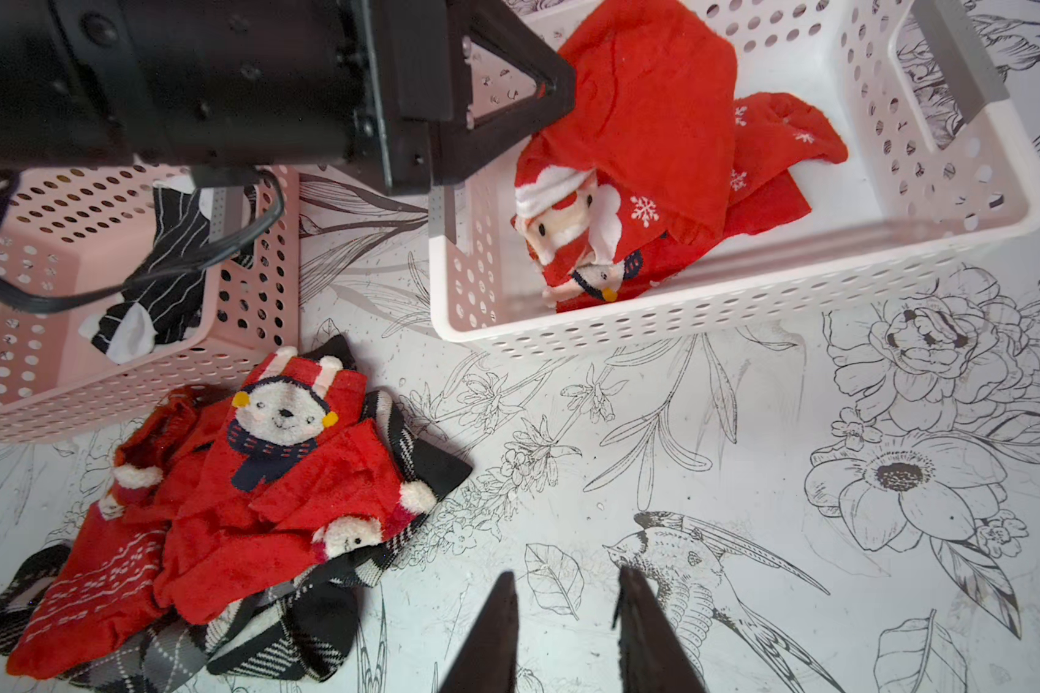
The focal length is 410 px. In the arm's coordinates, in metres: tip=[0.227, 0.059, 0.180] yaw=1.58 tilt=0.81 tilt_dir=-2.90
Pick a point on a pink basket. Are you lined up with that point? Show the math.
Pink basket: pixel (258, 269)
Where the gripper would land, going straight down: (635, 539)
Offset right in the image ≈ -0.278 m
Offset up in the image ≈ 0.180 m
Image right, in the arm's axes = (cos(yaw), sin(yaw)) = (cos(1.58), sin(1.58)) = (-0.009, 1.000)
Image up, in the arm's axes = (-sin(yaw), cos(yaw)) = (-1.000, -0.009)
Move = offset right × image right + offset up × image up = -0.278 × (-0.009, 1.000) + 0.180 × (-1.000, -0.009) = (-0.177, -0.280) m
New position = tip + move = (0.227, 0.059) + (-0.177, -0.280) = (0.050, -0.221) m
Distance to move = √((-0.177)² + (-0.280)²) = 0.331 m
Lined up (within 0.02 m)? 0.331 ≥ 0.02, so no
